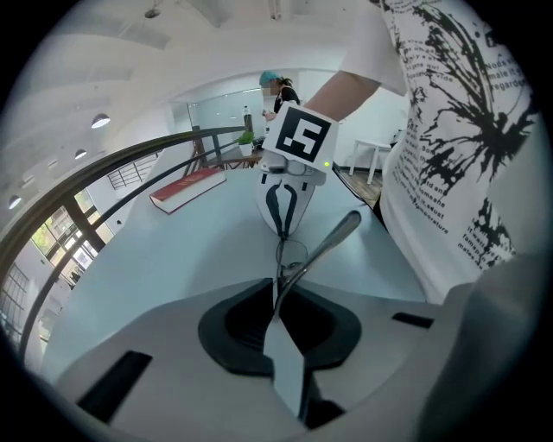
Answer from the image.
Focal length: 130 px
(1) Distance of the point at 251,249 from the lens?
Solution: About 238 millimetres.
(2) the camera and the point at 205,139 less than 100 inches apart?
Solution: No.
